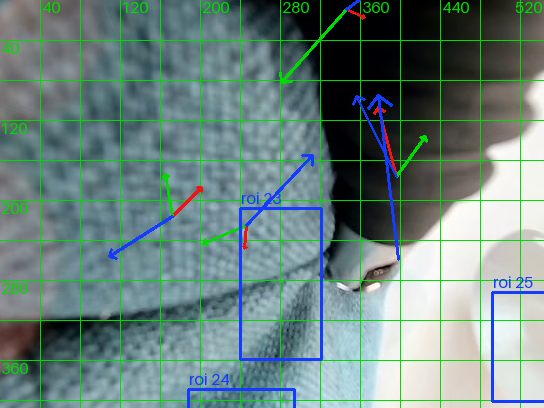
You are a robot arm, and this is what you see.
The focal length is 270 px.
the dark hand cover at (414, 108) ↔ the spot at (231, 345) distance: 6.9 centimetres.
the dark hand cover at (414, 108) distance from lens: 5.4 centimetres.
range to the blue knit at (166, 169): 4.9 centimetres.
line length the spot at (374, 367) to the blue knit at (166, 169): 10.5 centimetres.
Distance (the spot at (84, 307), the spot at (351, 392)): 8.8 centimetres.
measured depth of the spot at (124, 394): 5.4 centimetres.
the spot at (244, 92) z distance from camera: 5.1 centimetres.
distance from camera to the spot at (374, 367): 10.1 centimetres.
